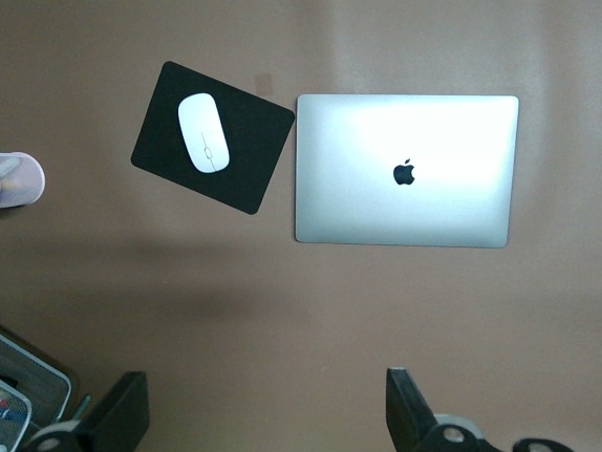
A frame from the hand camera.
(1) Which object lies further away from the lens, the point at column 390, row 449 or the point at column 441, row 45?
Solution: the point at column 390, row 449
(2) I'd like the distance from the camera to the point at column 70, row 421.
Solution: 64.5 cm
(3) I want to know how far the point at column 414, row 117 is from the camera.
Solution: 56.3 cm
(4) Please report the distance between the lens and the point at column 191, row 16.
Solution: 56.6 cm
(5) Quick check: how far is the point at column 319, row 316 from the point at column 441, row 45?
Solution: 42.0 cm
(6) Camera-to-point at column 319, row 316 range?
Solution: 61.6 cm
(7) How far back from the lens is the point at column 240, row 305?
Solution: 62.2 cm
